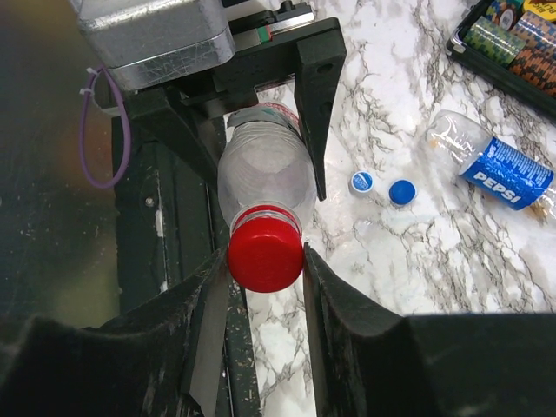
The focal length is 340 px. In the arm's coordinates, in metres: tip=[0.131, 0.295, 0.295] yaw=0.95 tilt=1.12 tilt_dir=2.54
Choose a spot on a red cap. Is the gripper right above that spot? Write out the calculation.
Red cap: at (265, 249)
Spot straight below the gripper: (266, 255)
Gap right in the picture ≈ 0.001 m
Gap up in the picture ≈ 0.001 m
Picture right, in the arm's axes = (cos(yaw), sin(yaw)) = (cos(0.95), sin(0.95)) = (0.582, 0.813)
Picture up, in the arm's axes = (-sin(yaw), cos(yaw)) = (-0.813, 0.582)
Move = gap right × picture right + gap up × picture up = 0.001 × (0.582, 0.813) + 0.001 × (-0.813, 0.582) = (0.000, 0.001) m
Target = tip + move = (0.131, 0.295) + (0.000, 0.001) = (0.131, 0.296) m
Length of the move = √(0.000² + 0.001²) = 0.001 m
Lined up (within 0.02 m)? 0.001 < 0.02, so yes
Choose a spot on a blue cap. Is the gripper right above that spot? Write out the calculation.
Blue cap: at (402, 193)
Spot straight below the gripper: (266, 255)
Gap right in the picture ≈ 0.149 m
Gap up in the picture ≈ 0.106 m
Picture right, in the arm's axes = (cos(yaw), sin(yaw)) = (cos(0.95), sin(0.95)) = (0.582, 0.813)
Picture up, in the arm's axes = (-sin(yaw), cos(yaw)) = (-0.813, 0.582)
Move = gap right × picture right + gap up × picture up = 0.149 × (0.582, 0.813) + 0.106 × (-0.813, 0.582) = (0.001, 0.183) m
Target = tip + move = (0.131, 0.295) + (0.001, 0.183) = (0.132, 0.478) m
Length of the move = √(0.001² + 0.183²) = 0.183 m
Lined up (within 0.02 m)? 0.183 ≥ 0.02, so no
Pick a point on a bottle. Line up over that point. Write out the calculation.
Bottle: at (267, 187)
Spot straight below the gripper: (266, 255)
Gap right in the picture ≈ 0.000 m
Gap up in the picture ≈ 0.037 m
Picture right, in the arm's axes = (cos(yaw), sin(yaw)) = (cos(0.95), sin(0.95)) = (0.582, 0.813)
Picture up, in the arm's axes = (-sin(yaw), cos(yaw)) = (-0.813, 0.582)
Move = gap right × picture right + gap up × picture up = 0.000 × (0.582, 0.813) + 0.037 × (-0.813, 0.582) = (-0.030, 0.022) m
Target = tip + move = (0.131, 0.295) + (-0.030, 0.022) = (0.101, 0.317) m
Length of the move = √((-0.030)² + 0.022²) = 0.037 m
Lined up already (within 0.02 m)? 0.037 ≥ 0.02, so no
